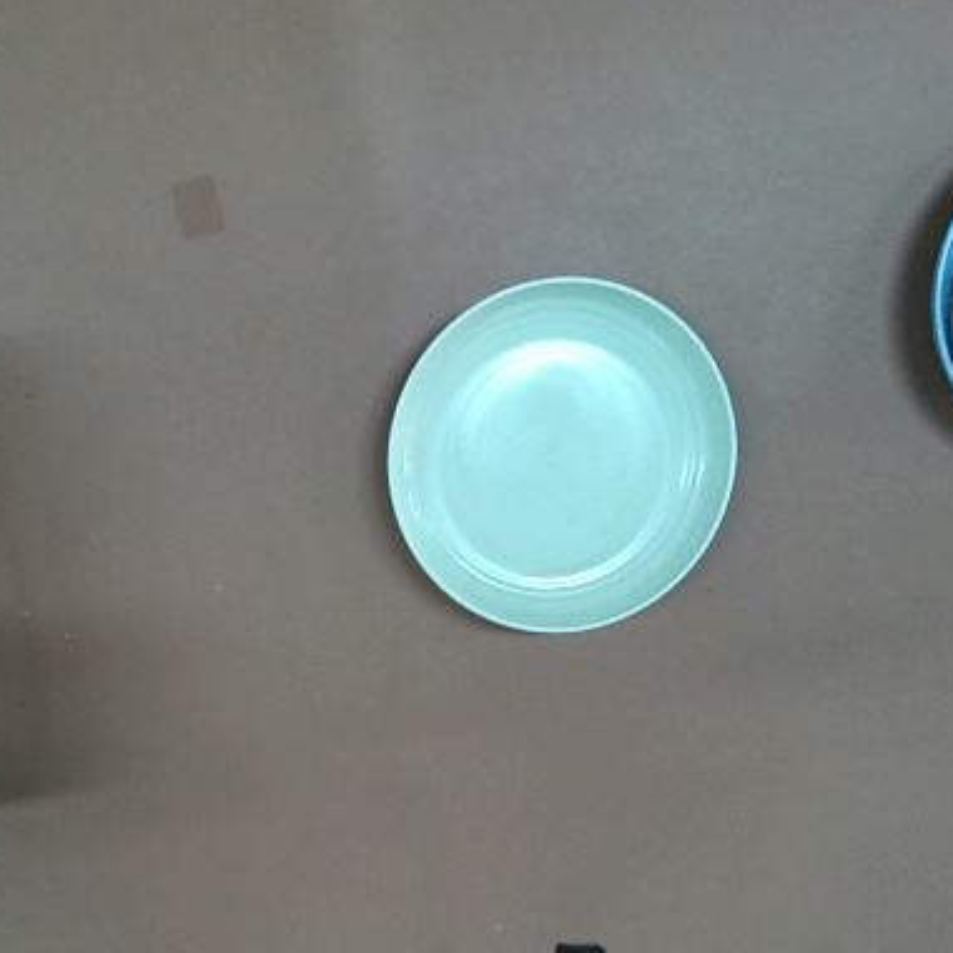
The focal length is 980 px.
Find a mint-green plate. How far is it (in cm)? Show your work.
Location: (563, 447)
Edge pixels: (563, 279), (563, 630)
Span in the image = 630 - 279 = 351 px
True span ~ 19.9 cm
Distance = focal length * true span / span in the image = 980 * 19.9 / 351 = 55.6 cm
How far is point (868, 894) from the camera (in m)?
0.637
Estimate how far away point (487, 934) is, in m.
0.632
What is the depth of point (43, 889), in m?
0.613
